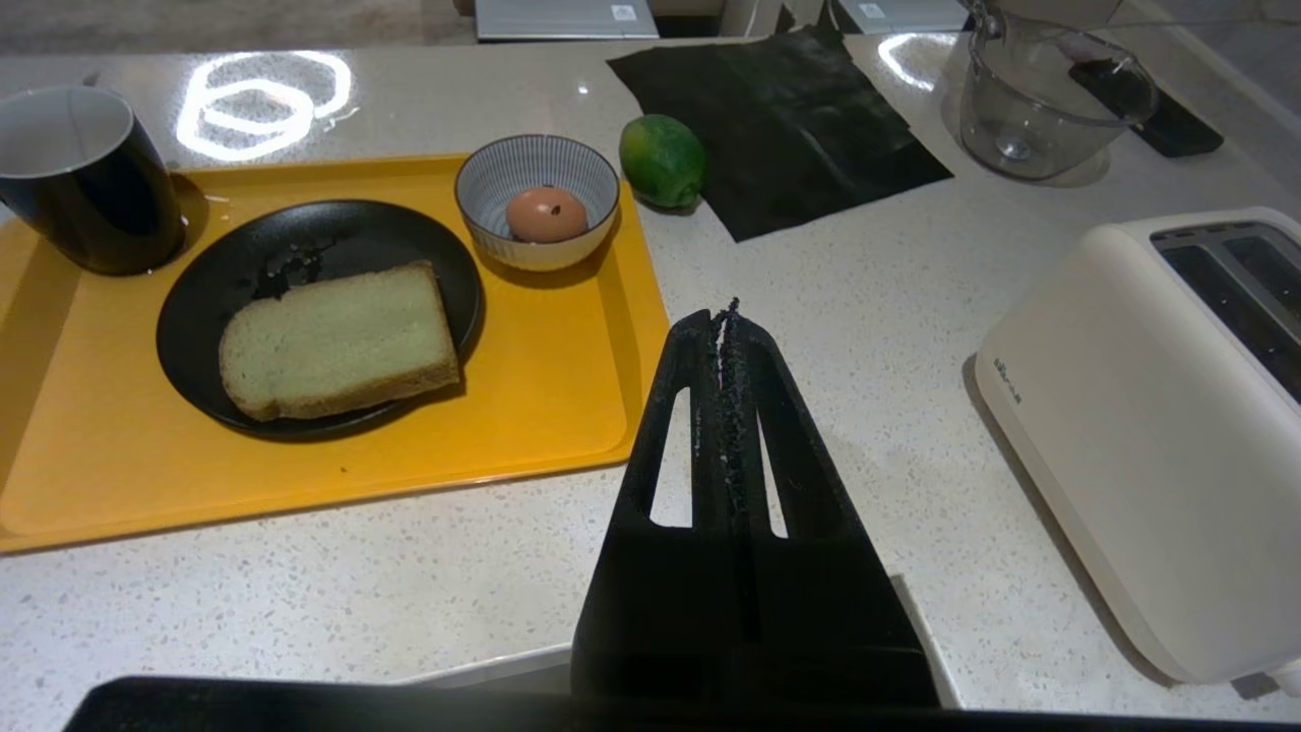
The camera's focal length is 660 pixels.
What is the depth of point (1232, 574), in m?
0.304
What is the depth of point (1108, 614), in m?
0.390
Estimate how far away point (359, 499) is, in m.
0.382
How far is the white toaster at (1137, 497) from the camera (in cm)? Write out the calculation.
Actual size ≈ 23.7 cm
Endpoints: (1137, 221), (1137, 650)
Size in the image = 650 - 221 = 429 px
Depth = focal length × actual size / size in the image = 660 × 23.7 / 429 = 36.5 cm
